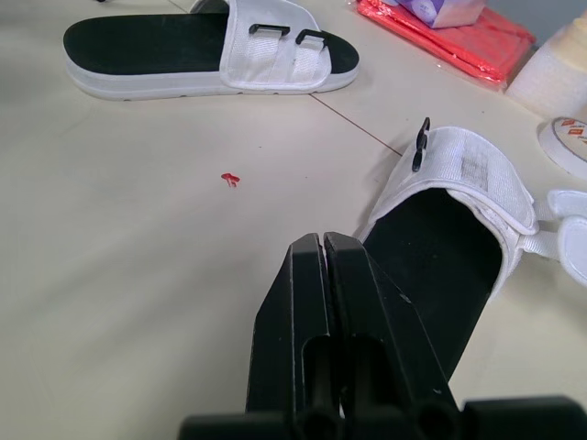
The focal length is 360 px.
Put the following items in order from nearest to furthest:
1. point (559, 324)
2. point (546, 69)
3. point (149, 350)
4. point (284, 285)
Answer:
point (284, 285) → point (149, 350) → point (559, 324) → point (546, 69)

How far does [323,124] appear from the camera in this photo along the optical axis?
308 mm

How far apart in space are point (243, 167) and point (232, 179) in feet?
0.047

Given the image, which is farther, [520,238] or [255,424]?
[520,238]

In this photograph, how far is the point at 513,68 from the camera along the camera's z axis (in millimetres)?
452

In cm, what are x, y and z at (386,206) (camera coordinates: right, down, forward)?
(5.1, -0.8, 20.2)

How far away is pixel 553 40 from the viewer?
403mm

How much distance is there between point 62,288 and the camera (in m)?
0.178

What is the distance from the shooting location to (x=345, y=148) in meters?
0.298

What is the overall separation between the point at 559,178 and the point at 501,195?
21.0 cm

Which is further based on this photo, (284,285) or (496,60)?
(496,60)

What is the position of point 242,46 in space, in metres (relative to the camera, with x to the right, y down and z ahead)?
(-0.042, -0.137, 0.277)

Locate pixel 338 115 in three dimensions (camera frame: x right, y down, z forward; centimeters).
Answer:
(3.8, -9.4, 32.0)

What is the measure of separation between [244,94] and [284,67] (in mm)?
41

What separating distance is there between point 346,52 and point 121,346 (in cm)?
32.0

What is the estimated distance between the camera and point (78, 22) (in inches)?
11.13

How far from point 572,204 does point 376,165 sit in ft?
0.441

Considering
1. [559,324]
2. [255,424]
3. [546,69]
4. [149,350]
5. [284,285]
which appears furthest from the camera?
[546,69]

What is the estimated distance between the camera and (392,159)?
304 millimetres

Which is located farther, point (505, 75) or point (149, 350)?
point (505, 75)

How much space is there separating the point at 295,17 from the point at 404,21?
210 millimetres

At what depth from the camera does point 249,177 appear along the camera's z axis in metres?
0.255

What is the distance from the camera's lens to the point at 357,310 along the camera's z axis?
64 millimetres
